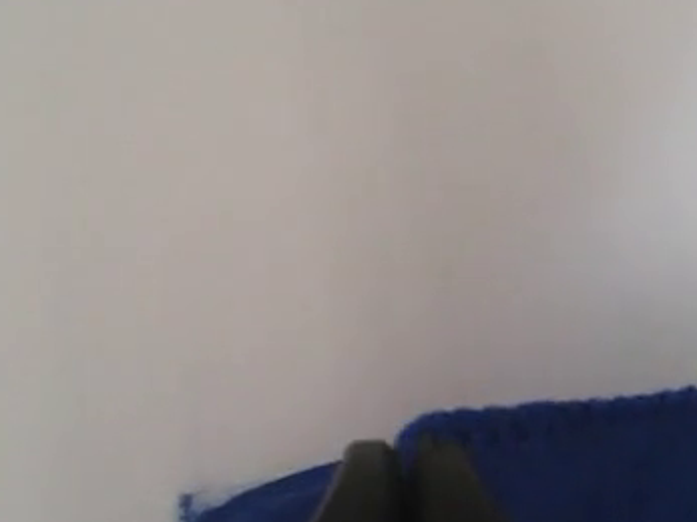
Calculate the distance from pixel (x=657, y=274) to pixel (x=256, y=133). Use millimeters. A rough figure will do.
122 mm
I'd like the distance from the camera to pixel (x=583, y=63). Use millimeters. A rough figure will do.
316 mm
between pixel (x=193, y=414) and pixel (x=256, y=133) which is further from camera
pixel (x=256, y=133)
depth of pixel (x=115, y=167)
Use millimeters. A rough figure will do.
264 mm
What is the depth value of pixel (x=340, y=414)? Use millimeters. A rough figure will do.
244 mm
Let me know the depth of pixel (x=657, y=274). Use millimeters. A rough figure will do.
282 mm
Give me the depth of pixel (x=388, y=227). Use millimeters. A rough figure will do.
273 mm
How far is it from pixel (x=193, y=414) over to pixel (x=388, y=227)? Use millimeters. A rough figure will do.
75 mm
